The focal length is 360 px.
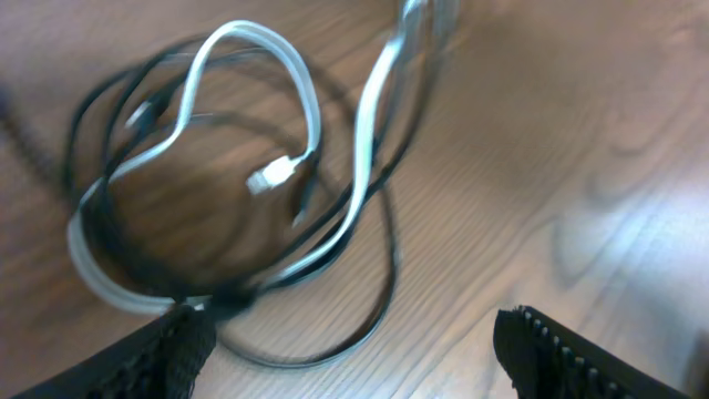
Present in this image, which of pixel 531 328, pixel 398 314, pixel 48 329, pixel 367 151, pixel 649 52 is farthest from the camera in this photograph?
pixel 649 52

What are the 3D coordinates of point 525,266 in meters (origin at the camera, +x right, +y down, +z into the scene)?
(0.137, 0.054, 0.292)

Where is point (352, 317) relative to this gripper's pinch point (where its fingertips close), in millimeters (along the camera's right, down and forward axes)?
(-2, 43, 140)

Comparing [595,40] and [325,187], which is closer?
[325,187]

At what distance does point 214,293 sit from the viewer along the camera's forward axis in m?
0.214

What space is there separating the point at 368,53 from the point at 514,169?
6.54 inches

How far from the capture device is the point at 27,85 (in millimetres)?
219

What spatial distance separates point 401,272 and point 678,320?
0.277 metres

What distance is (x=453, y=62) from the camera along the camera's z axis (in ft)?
1.131

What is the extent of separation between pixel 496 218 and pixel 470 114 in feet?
0.325

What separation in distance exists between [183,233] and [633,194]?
0.415m

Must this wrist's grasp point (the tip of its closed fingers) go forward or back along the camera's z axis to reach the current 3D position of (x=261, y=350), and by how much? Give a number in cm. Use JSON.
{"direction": "forward", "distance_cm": 11.7}

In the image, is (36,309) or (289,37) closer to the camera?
(36,309)

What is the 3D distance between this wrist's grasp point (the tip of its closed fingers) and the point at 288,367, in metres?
0.142

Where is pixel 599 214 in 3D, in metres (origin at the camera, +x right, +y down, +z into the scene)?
(0.230, 0.014, 0.339)

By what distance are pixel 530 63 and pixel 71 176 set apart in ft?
1.356

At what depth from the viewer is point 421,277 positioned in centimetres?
26.0

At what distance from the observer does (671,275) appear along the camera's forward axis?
0.343 m

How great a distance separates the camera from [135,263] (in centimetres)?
20.6

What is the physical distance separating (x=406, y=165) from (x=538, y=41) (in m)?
0.249

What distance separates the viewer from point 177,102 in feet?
0.806

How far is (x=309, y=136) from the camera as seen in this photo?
269 millimetres

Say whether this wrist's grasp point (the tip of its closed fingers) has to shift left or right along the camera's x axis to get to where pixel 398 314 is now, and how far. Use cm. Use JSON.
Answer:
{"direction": "right", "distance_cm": 2.9}

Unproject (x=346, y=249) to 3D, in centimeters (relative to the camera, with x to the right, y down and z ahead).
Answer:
(-0.8, 3.4, 24.9)

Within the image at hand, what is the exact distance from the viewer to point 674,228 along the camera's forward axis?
1.204ft

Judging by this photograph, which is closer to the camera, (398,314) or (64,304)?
(64,304)

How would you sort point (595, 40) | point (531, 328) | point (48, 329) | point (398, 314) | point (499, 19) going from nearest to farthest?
point (531, 328) → point (48, 329) → point (398, 314) → point (499, 19) → point (595, 40)
